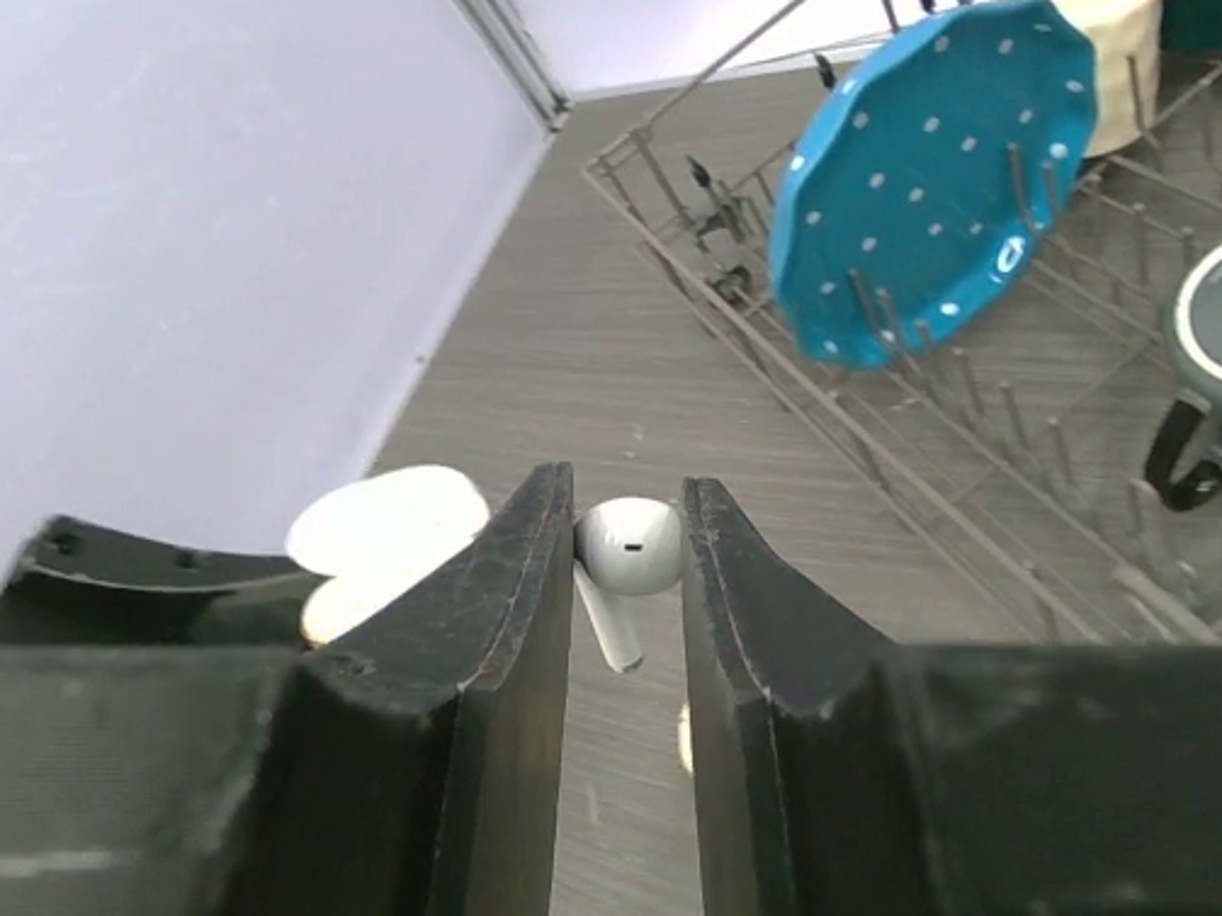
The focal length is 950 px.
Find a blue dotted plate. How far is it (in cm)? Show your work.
Position in the image: (895, 193)
Edges: (800, 347), (1055, 7)
Apparent size = √((1055 - 800)² + (347 - 7)²) = 425 px
Physical size ≈ 18.9 cm
Distance from the camera = focal length × physical size / apparent size = 950 × 18.9 / 425 = 42.2 cm
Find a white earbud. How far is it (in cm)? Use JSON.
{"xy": [625, 538], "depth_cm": 14.6}
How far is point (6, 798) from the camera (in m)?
0.03
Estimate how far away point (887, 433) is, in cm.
55.5
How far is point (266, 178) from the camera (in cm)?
75.6
